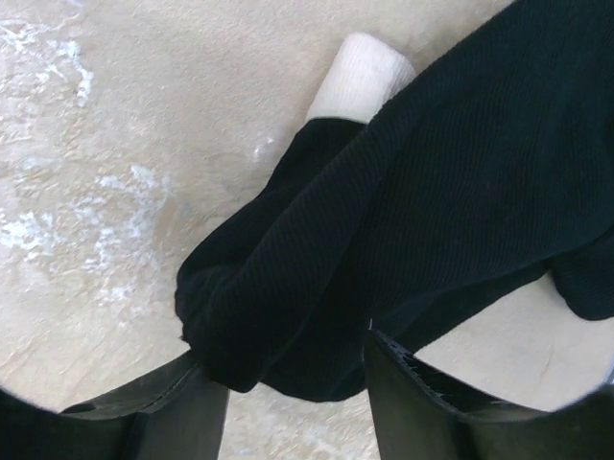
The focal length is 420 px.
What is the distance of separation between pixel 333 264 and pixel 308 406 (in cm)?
11.4

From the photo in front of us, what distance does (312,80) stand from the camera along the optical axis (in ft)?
0.550

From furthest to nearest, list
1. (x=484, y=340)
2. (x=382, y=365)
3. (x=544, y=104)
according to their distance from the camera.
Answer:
(x=484, y=340) → (x=544, y=104) → (x=382, y=365)

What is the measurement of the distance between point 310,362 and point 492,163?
0.320 feet

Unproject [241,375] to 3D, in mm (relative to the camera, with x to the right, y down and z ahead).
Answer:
(-19, 42, 120)

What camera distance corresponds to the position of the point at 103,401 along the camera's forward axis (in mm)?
76

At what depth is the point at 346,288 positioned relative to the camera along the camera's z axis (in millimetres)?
142

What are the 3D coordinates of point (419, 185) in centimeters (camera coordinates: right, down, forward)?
(3.7, -1.5, 13.8)

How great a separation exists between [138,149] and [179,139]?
0.052ft

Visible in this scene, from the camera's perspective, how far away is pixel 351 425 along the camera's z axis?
21.2 cm

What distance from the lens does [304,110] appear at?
0.170 m

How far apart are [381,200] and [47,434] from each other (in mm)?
112

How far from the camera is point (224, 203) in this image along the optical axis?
0.171 metres

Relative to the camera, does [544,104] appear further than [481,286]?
No

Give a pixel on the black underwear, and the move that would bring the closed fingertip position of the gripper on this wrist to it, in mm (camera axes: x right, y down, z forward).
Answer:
(464, 172), offset (57, -57, -4)

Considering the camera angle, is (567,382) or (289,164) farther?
(567,382)

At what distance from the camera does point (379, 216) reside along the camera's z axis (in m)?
0.137

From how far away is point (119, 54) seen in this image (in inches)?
5.89
